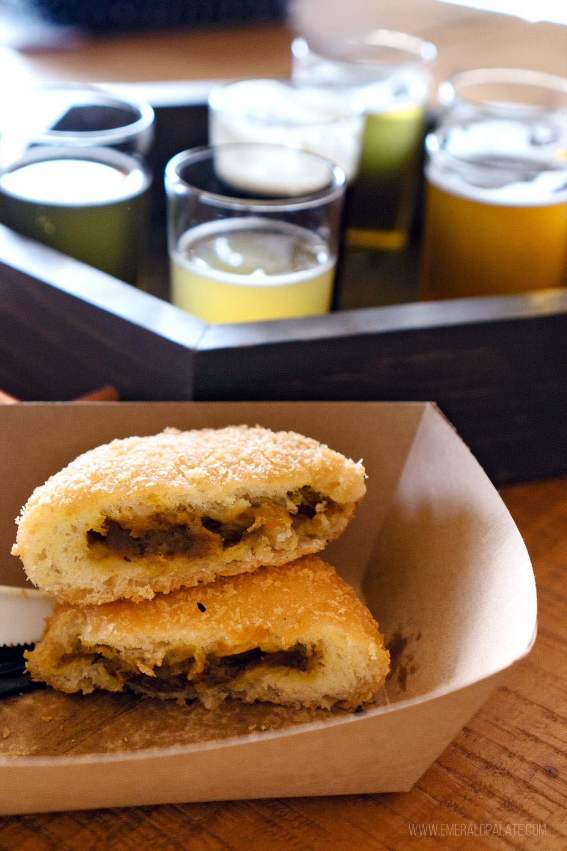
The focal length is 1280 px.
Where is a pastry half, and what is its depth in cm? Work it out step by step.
Location: (223, 642)
Edge pixels: (30, 652), (382, 637)
Span in pixels = sqrt((382 - 30)^2 + (652 - 637)^2) = 352 px
Physical span ≈ 8.7 cm
Depth = focal length * physical span / span in pixels = 1280 * 8.7 / 352 = 31.6 cm
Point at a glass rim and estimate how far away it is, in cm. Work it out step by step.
Location: (252, 201)
Edge pixels: (164, 173), (343, 190)
Span in pixels = sqrt((343 - 164)^2 + (190 - 173)^2) = 180 px
Physical span ≈ 5.5 cm
Depth = focal length * physical span / span in pixels = 1280 * 5.5 / 180 = 39.1 cm
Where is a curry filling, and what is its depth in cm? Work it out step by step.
Location: (212, 529)
Edge pixels: (89, 544), (352, 506)
Span in pixels = sqrt((352 - 89)^2 + (544 - 506)^2) = 266 px
Physical span ≈ 6.7 cm
Depth = focal length * physical span / span in pixels = 1280 * 6.7 / 266 = 32.2 cm
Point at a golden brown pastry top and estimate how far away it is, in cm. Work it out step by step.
Location: (200, 469)
Edge pixels: (31, 495), (360, 464)
Span in pixels = sqrt((360 - 31)^2 + (495 - 464)^2) = 330 px
Physical span ≈ 8.4 cm
Depth = focal length * physical span / span in pixels = 1280 * 8.4 / 330 = 32.6 cm
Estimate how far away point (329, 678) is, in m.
0.315
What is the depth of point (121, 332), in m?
0.372
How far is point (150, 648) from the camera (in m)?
0.313
